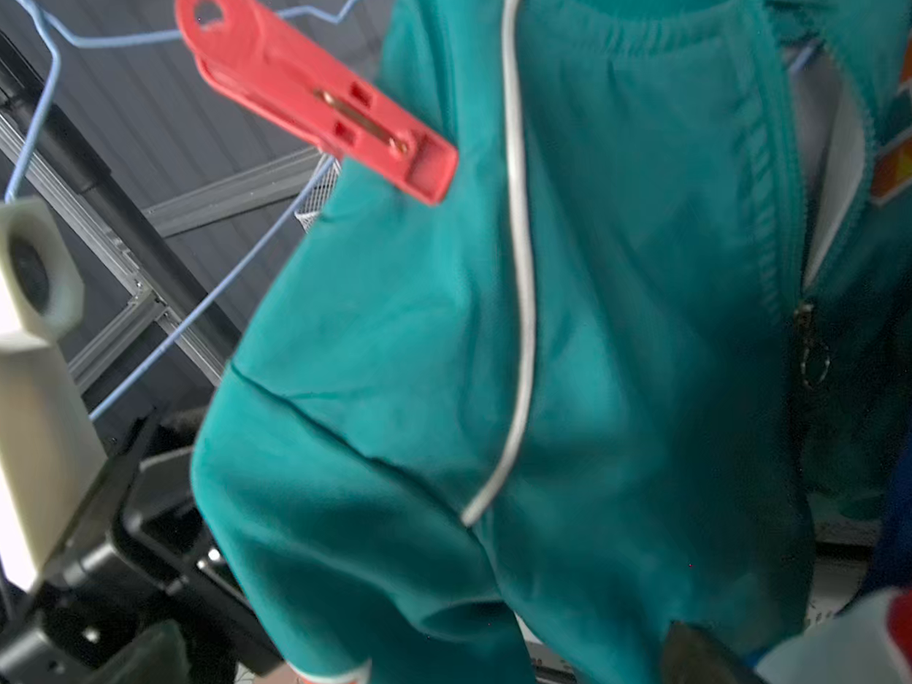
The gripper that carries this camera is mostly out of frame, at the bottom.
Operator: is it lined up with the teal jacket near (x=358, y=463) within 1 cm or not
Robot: no
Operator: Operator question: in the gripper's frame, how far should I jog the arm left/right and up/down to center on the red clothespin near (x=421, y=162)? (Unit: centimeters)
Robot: 0.3 left / 7.7 up
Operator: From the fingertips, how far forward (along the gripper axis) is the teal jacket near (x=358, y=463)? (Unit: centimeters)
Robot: 4.6
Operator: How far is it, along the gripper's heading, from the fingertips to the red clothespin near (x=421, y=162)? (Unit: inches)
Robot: 2.3
